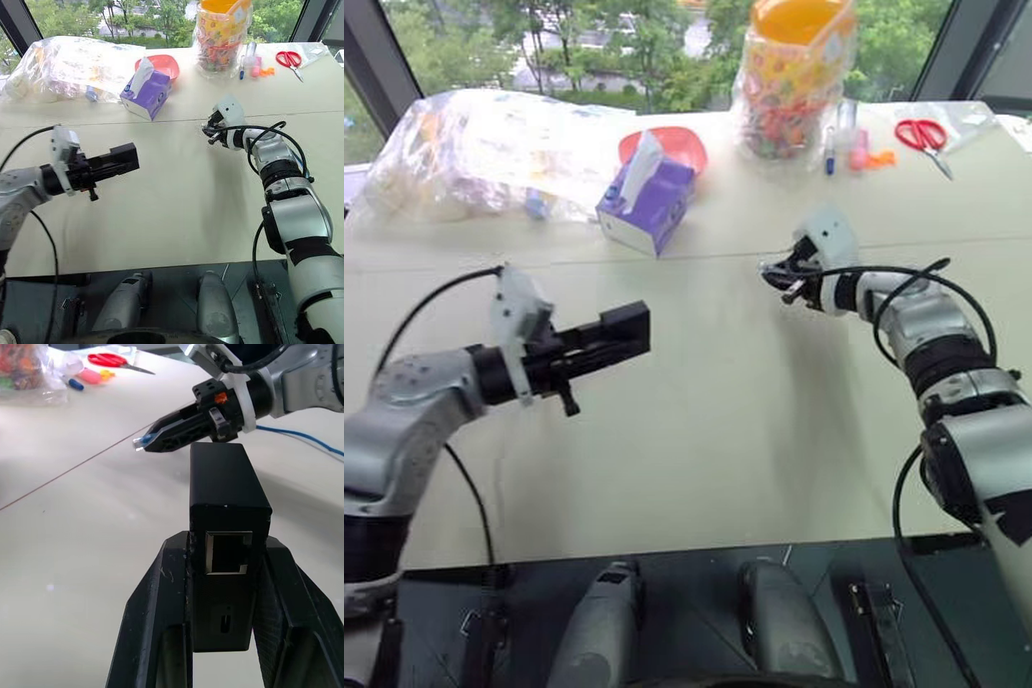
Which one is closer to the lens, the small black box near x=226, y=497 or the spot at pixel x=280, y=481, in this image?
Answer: The small black box near x=226, y=497, by the look of it.
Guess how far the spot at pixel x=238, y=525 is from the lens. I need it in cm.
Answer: About 7.2 cm.
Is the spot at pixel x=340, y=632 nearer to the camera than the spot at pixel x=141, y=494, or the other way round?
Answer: Going with the spot at pixel x=340, y=632.
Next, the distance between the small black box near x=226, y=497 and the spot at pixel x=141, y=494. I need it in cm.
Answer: Close to 19.7 cm.
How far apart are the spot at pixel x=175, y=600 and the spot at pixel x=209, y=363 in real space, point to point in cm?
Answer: ~24.4 cm
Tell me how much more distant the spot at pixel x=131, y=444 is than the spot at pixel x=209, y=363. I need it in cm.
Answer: Something like 8.4 cm.
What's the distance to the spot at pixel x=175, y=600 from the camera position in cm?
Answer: Somewhere near 6.2 cm.
